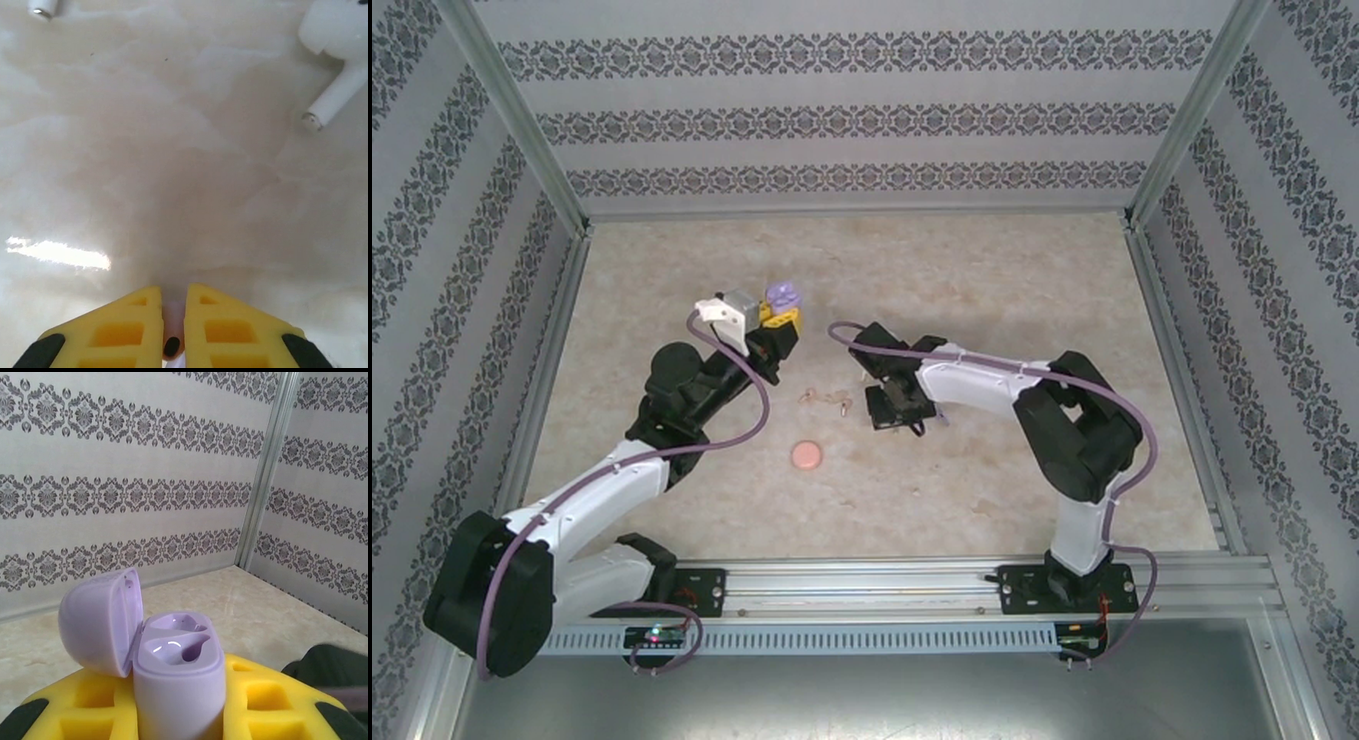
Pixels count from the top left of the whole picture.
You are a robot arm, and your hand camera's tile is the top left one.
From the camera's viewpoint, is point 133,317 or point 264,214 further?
point 264,214

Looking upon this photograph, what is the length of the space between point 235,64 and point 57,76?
50 mm

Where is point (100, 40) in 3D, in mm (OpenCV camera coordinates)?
(-23, -40, 82)

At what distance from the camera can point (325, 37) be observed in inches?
2.90

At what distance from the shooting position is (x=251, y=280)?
0.322 ft

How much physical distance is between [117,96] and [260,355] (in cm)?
7.3

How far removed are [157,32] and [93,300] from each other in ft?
0.282

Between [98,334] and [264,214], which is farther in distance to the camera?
[264,214]

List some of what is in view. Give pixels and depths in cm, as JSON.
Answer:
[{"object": "small pale earbud", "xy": [171, 346], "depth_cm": 9.0}, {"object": "table", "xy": [157, 169], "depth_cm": 9.0}, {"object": "white earbud", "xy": [353, 46], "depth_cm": 7.3}]

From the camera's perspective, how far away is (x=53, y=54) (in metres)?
0.083

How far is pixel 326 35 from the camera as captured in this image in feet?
0.241

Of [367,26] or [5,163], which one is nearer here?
[367,26]

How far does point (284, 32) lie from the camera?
8.2cm

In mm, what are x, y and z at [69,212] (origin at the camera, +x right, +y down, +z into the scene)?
(-36, 9, 93)

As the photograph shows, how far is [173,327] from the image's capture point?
91 millimetres

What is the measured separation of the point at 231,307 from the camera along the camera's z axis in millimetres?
75

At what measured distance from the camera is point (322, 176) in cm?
9.0

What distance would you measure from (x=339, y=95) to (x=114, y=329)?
0.268 ft
